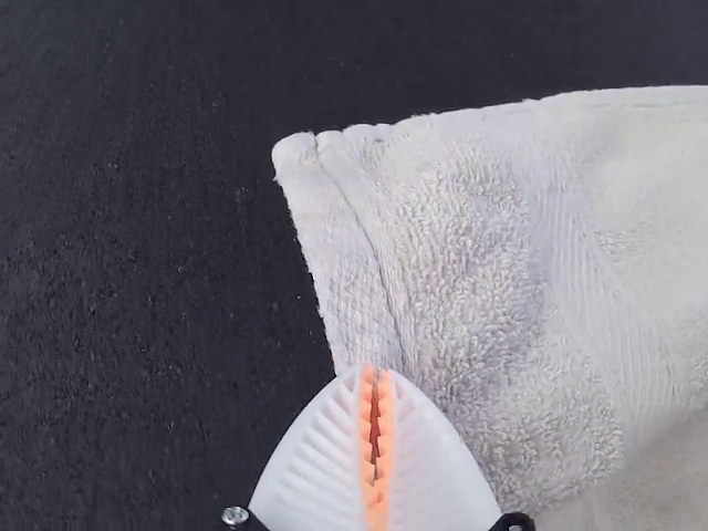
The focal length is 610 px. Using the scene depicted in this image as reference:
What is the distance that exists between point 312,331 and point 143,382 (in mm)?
52

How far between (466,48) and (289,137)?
0.075 metres

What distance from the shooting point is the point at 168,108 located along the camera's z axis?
0.593ft

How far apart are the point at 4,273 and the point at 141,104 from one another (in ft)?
0.236

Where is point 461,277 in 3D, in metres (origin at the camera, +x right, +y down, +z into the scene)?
(0.019, 0.000, 0.145)

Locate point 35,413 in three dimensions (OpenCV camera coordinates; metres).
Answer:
(-0.104, 0.041, 0.152)

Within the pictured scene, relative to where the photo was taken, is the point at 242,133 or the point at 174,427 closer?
the point at 174,427

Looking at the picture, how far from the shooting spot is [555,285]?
0.150 m

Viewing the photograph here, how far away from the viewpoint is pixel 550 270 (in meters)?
0.151

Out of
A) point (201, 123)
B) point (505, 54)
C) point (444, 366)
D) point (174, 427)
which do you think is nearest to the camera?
point (444, 366)

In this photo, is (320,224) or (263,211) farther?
(263,211)

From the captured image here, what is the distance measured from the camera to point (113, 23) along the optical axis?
0.184 metres

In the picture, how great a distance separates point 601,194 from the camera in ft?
0.526

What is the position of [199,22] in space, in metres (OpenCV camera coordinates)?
(-0.064, -0.090, 0.190)

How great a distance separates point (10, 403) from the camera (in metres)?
0.150

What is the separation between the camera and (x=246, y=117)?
0.606 ft

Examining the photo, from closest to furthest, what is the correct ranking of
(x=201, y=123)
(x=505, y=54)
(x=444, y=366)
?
(x=444, y=366), (x=201, y=123), (x=505, y=54)

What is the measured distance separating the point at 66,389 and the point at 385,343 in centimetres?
9.7

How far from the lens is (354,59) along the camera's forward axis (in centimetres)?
19.7

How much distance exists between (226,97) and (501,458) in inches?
5.39

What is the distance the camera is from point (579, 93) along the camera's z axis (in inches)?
7.62

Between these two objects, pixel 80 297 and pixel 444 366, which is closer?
pixel 444 366

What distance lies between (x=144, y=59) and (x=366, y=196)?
10.1cm
